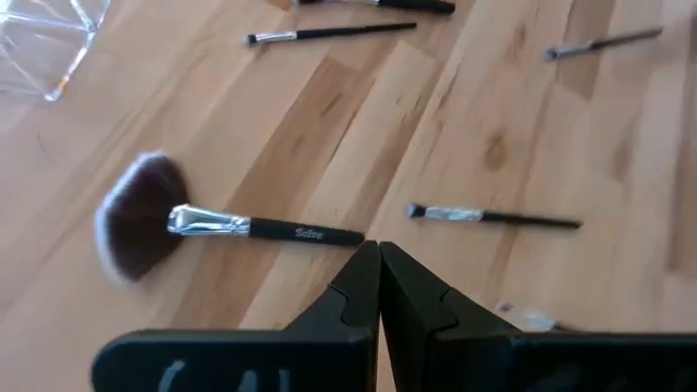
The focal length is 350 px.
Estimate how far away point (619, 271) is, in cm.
26.8
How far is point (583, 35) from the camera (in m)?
0.341
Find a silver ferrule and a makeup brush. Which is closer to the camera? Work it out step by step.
Silver ferrule: pixel (194, 221), depth ≈ 21.4 cm
Makeup brush: pixel (417, 211), depth ≈ 24.8 cm
Depths: 21.4 < 24.8
Answer: silver ferrule
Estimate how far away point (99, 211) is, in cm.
20.7
